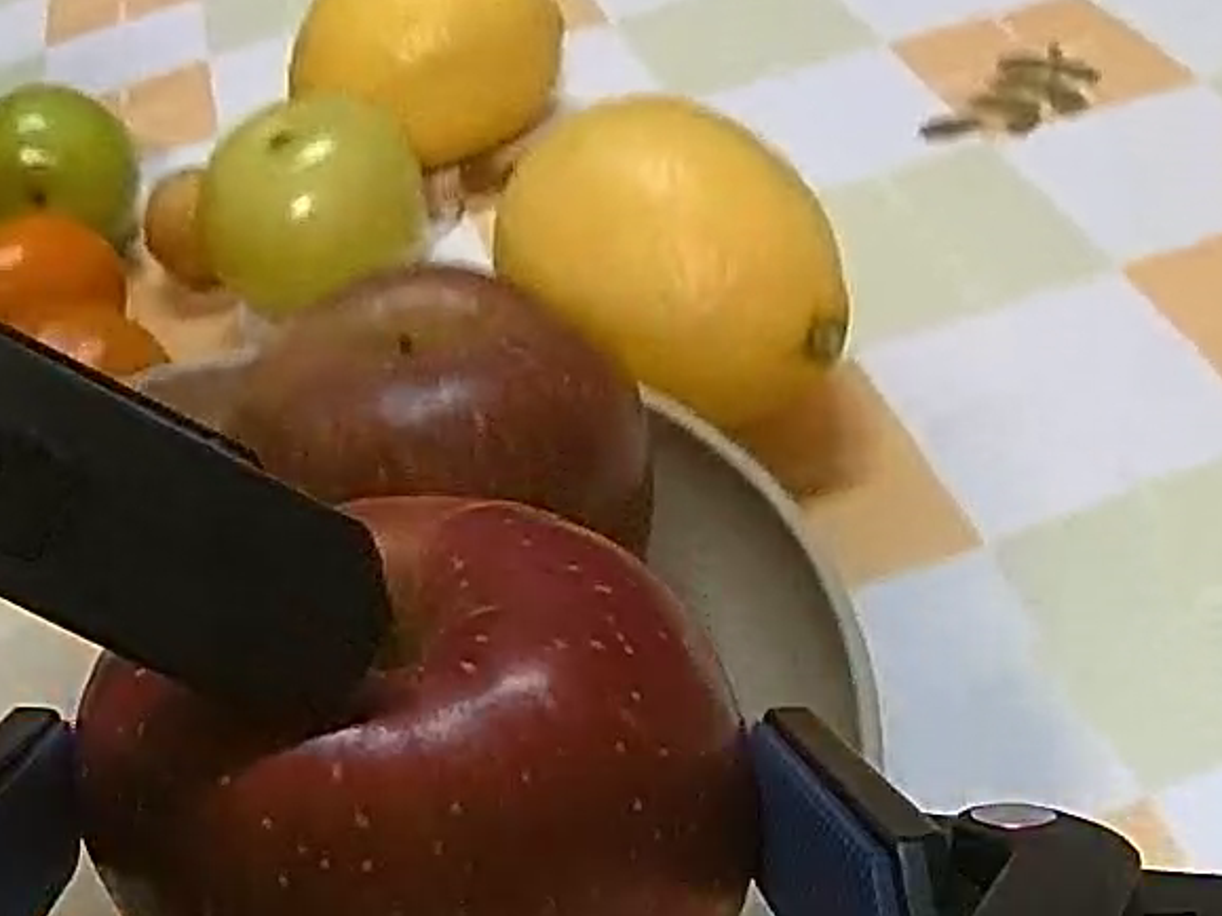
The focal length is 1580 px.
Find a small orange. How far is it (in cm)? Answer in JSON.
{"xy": [34, 271], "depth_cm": 32.4}
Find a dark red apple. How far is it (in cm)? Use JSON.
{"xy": [503, 862], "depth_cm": 12.2}
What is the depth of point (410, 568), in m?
0.137
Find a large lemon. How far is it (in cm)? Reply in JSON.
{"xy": [655, 222], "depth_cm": 24.6}
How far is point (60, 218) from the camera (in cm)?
33.8
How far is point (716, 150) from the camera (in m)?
0.250
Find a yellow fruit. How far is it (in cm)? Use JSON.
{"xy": [444, 22], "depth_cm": 34.1}
